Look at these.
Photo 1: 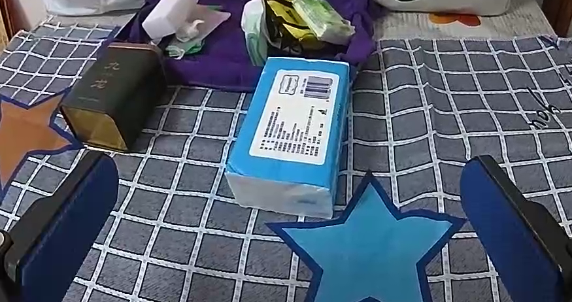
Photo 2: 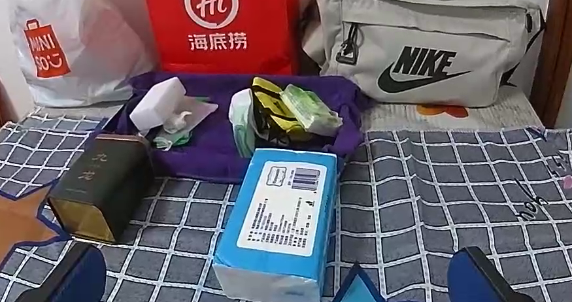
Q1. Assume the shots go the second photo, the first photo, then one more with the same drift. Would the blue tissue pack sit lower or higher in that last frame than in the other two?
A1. higher

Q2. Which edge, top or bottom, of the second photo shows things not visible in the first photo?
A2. top

